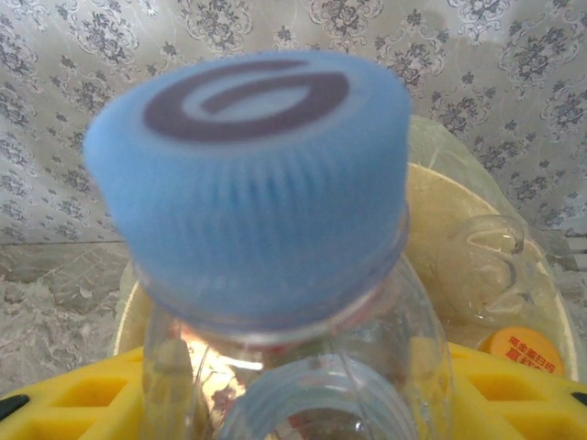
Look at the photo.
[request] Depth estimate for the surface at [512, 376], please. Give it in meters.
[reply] 0.070
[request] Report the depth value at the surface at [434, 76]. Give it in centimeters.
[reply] 35.4
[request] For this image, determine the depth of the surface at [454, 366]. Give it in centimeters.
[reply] 7.3
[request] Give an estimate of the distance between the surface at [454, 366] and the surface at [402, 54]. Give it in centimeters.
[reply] 33.2
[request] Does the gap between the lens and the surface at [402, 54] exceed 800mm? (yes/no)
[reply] No
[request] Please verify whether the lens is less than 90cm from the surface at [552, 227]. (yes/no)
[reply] Yes
